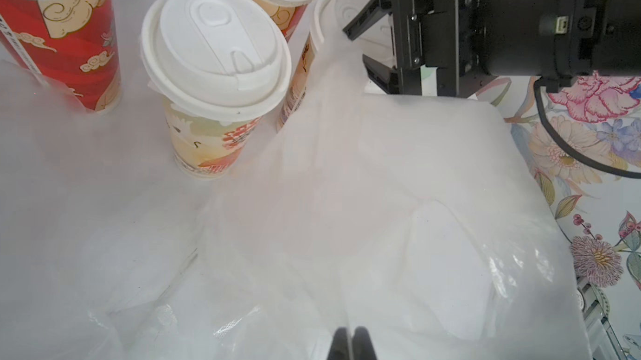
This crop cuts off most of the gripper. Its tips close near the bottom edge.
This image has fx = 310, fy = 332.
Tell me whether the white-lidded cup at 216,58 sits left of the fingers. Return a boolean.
true

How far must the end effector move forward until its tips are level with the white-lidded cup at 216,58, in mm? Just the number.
131

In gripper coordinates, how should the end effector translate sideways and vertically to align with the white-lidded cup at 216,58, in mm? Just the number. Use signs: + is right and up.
[-81, 60]

